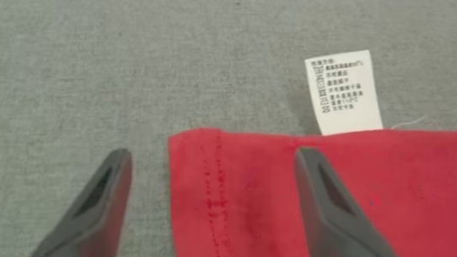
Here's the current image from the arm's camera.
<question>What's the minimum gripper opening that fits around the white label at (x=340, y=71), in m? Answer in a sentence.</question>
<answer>A gripper closing on the white label at (x=340, y=71) needs an opening of about 0.024 m.</answer>
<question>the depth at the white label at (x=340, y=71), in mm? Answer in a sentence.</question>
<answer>The white label at (x=340, y=71) sits 156 mm from the camera.</answer>
